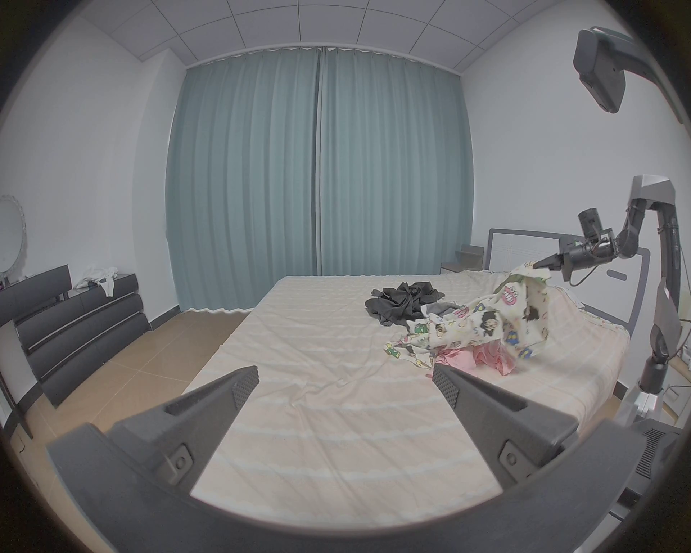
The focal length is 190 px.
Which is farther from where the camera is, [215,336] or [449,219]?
[449,219]

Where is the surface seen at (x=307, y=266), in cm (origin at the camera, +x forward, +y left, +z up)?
(171.5, 34.5, 9.1)

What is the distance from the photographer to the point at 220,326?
57.20 inches

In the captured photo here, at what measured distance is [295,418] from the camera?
0.317 metres

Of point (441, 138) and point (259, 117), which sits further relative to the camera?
point (441, 138)

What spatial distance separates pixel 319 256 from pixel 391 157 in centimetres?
117.5

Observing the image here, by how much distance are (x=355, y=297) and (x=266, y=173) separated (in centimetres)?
138.4

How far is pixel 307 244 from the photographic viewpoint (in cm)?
166.6

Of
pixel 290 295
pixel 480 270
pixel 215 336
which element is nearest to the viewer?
pixel 290 295

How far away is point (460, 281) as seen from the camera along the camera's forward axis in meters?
1.324

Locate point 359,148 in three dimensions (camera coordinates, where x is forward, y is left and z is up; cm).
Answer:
(151.6, -14.3, 118.5)

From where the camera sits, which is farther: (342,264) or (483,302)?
(342,264)

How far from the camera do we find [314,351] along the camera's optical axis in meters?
0.552

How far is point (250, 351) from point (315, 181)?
148.6 centimetres

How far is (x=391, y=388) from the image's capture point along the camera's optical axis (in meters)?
0.402

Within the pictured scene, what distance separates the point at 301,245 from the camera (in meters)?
1.664

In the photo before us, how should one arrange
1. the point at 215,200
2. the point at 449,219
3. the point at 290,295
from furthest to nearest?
the point at 449,219 → the point at 215,200 → the point at 290,295

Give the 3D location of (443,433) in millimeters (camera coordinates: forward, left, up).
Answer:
(267, -192, -304)

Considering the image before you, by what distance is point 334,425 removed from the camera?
0.307 meters

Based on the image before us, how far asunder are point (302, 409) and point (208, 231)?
1.860m

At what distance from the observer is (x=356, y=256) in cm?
175.3

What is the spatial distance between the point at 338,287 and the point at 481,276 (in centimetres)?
114.6

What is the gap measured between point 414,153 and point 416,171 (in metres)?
0.186
